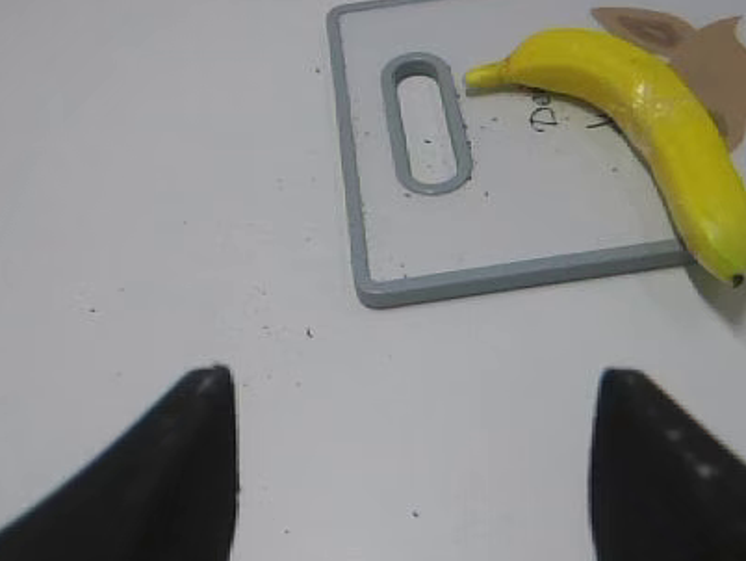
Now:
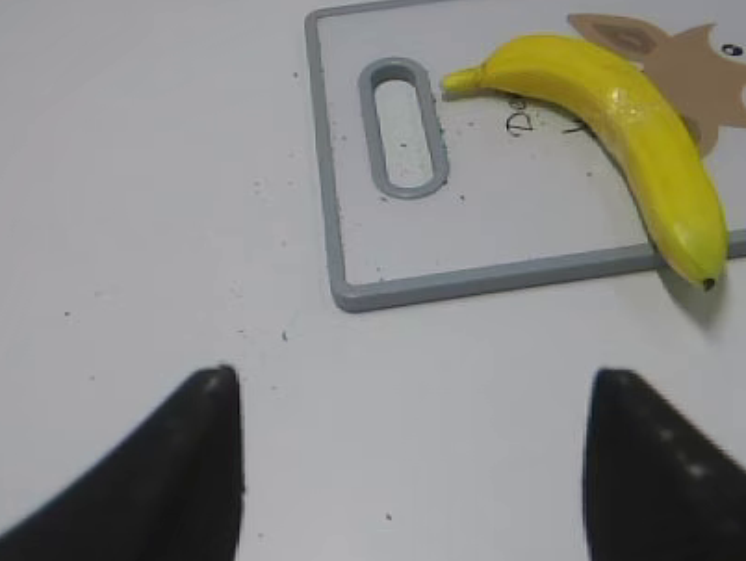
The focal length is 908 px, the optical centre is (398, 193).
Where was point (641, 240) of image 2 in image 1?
[668, 236]
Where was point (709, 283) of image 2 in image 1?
[738, 279]
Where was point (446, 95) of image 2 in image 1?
[469, 91]
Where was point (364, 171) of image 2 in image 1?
[388, 168]
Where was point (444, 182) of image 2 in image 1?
[468, 178]
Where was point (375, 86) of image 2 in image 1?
[398, 82]
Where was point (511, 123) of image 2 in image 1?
[535, 118]
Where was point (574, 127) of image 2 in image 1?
[599, 122]
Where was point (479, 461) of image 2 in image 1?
[505, 458]
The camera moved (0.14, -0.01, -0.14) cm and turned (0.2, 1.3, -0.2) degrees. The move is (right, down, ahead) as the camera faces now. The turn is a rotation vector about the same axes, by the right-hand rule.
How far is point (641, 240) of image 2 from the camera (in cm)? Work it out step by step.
In image 1: (668, 236)
Lens distortion: small
Without the rotation = (668, 236) rotated by (-0.2, -1.3, 0.2) degrees = (646, 240)
Parallax in x = 646 - 641 = 5 px, too small to triangulate
Depth by eye ≈ 43.7 cm
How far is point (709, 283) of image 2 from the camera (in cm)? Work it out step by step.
In image 1: (738, 279)
Lens distortion: small
Without the rotation = (738, 279) rotated by (-0.2, -1.3, 0.2) degrees = (715, 283)
Parallax in x = 715 - 709 = 6 px, too small to triangulate
Depth by eye ≈ 40.0 cm
